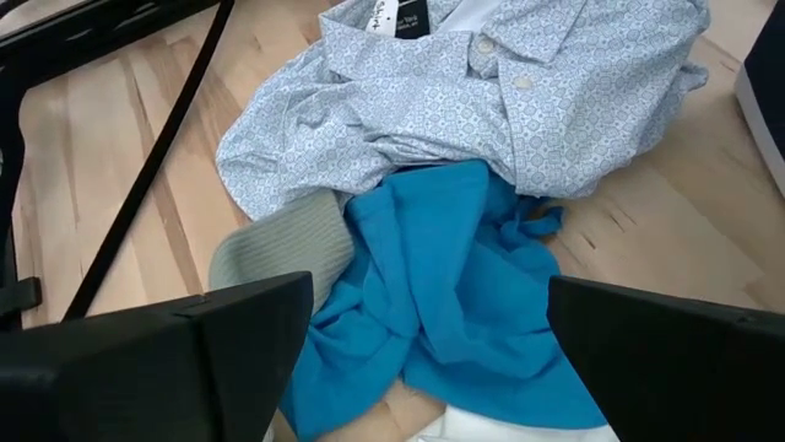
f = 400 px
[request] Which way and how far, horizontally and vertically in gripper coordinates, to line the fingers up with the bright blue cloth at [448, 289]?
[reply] 0.019 meters to the right; 0.057 meters down
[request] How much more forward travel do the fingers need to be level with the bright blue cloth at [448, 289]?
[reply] About 0.100 meters
